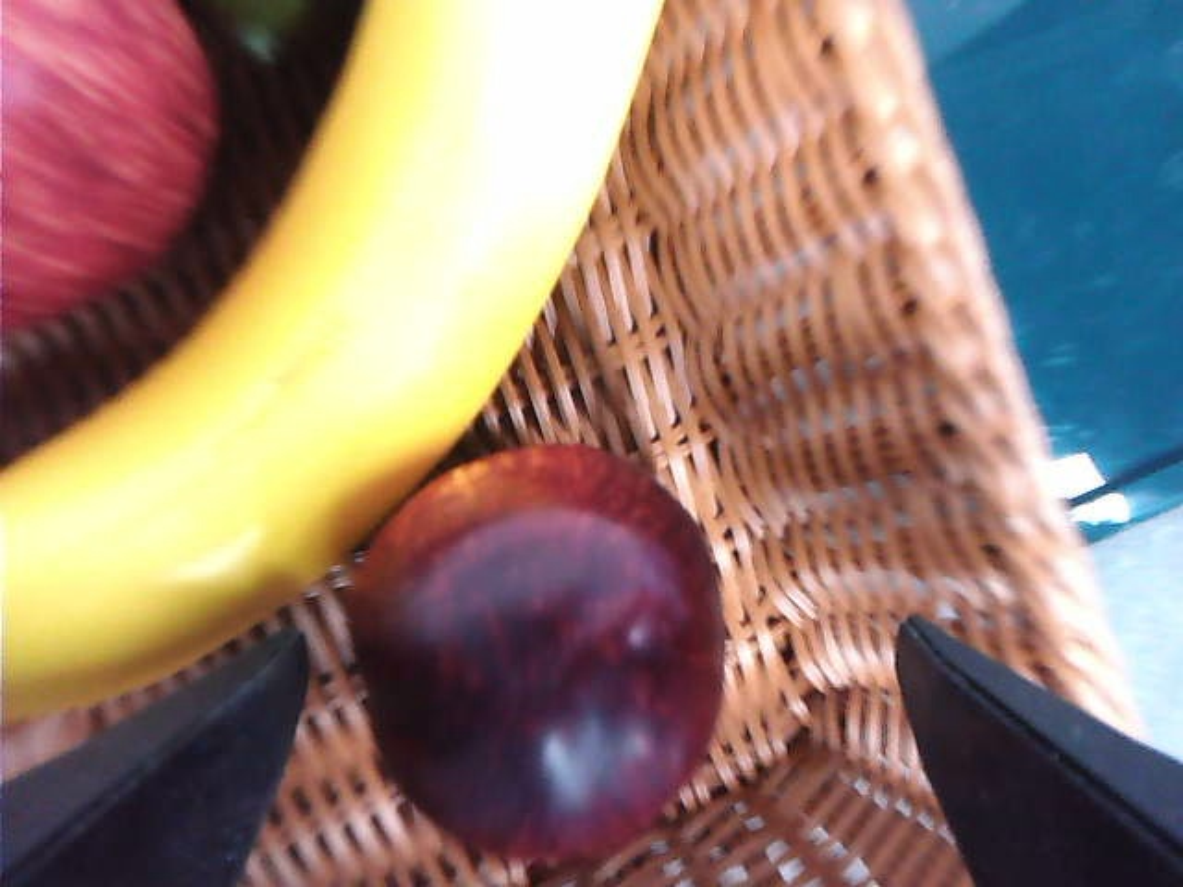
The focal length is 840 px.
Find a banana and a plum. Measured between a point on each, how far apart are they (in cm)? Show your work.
Banana: at (335, 370), depth ≈ 12.0 cm
Plum: at (538, 647), depth ≈ 11.1 cm
Gap across the image ≈ 4.8 cm
Depth gap = 12.0 - 11.1 = 0.9 cm
Distance = √(gap across the image² + depth gap²) = √(4.8² + 0.9²) = 4.9 cm
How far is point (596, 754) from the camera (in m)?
0.113
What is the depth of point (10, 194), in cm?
10.3
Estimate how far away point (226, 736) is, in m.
0.100
